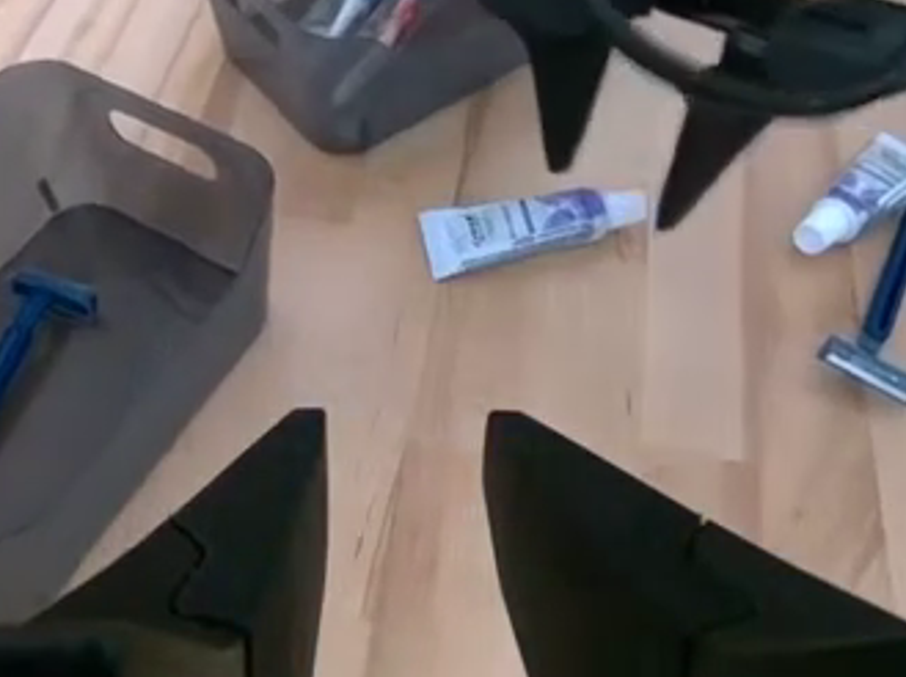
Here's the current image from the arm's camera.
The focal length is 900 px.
- Would an arrow drawn from the gripper pointing toward the white cap at <827, 229> aim to the right or left?
- right
- To make the white tube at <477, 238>'s bounding box enclose the white cap at <827, 229> as well, do you extend it on the right or left side?
- right
